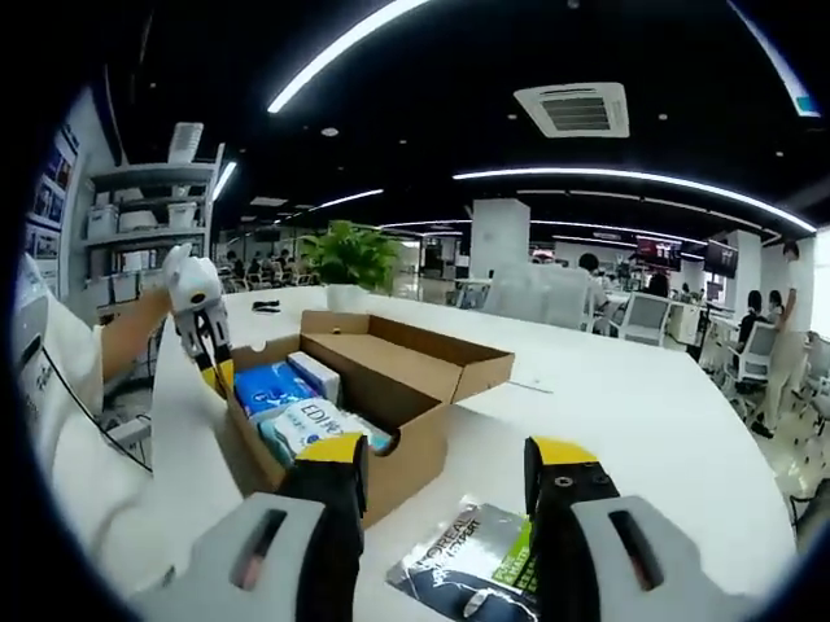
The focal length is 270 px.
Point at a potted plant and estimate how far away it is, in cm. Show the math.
Location: (353, 259)
Endpoints: (319, 279), (396, 243)
Size in pixels = sqrt((396 - 319)^2 + (279 - 243)^2) = 85 px
Physical size ≈ 28.1 cm
Depth = focal length * physical size / size in pixels = 270 * 28.1 / 85 = 89.3 cm
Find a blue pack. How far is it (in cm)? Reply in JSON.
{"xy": [266, 389], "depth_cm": 27.7}
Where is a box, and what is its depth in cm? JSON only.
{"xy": [405, 368], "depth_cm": 33.7}
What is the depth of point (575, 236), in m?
4.723
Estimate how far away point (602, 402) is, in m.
0.412
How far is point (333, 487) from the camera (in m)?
0.068
